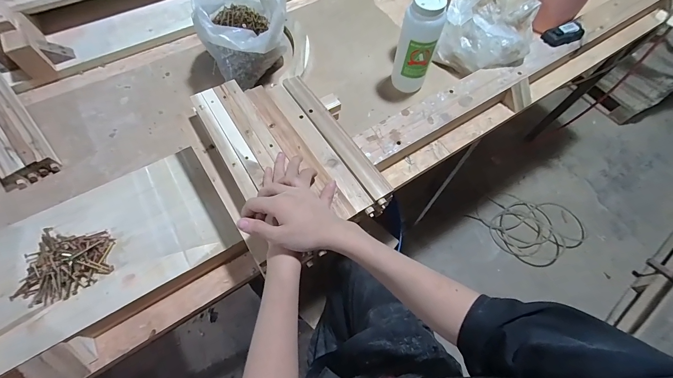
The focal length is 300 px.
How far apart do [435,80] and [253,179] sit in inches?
22.38

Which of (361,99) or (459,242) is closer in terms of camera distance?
(361,99)

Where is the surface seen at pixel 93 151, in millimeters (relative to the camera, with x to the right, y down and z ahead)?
(-525, -80, 643)

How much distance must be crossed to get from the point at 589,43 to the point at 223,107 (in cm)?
94.8

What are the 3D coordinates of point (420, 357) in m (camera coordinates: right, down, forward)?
(0.142, 0.285, 0.501)

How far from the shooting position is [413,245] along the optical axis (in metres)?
1.41

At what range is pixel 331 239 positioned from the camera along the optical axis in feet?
1.09

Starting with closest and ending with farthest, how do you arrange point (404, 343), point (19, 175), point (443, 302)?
point (443, 302)
point (404, 343)
point (19, 175)

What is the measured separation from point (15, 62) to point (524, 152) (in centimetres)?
200.8

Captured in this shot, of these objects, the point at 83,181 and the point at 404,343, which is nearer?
the point at 404,343

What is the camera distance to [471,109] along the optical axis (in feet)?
2.22

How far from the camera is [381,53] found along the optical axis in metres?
0.81

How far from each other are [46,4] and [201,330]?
1161 millimetres

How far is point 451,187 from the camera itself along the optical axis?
1.45 m

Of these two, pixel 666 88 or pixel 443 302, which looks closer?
pixel 443 302

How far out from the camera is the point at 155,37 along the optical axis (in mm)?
787

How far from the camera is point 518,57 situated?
717 mm

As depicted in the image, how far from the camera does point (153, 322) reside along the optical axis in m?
0.49

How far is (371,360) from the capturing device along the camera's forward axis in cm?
51.5

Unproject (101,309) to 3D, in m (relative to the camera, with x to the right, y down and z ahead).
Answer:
(-0.368, 0.189, 0.465)

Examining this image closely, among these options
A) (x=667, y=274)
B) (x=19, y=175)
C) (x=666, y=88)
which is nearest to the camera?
(x=19, y=175)

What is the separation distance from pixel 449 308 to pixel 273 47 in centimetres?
62.9

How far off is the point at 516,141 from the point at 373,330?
1521 millimetres
